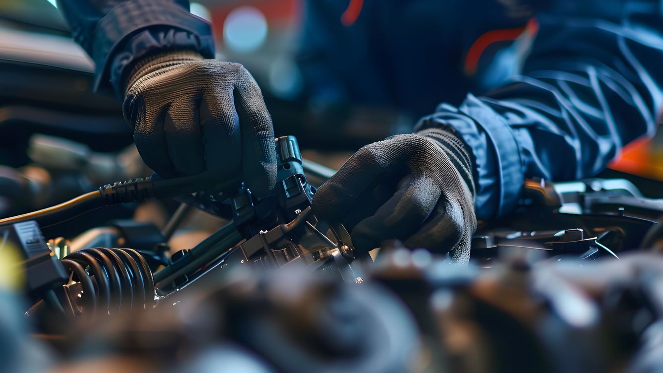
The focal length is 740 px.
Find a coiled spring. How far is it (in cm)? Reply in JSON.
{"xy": [109, 280], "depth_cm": 48.4}
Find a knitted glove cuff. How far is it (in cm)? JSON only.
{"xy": [158, 65], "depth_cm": 64.2}
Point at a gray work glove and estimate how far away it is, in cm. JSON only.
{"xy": [405, 194], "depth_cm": 52.5}
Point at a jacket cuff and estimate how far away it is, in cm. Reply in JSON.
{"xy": [143, 38], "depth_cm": 66.0}
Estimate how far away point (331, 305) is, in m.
0.271
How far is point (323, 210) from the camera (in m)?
0.518
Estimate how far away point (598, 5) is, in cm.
91.7
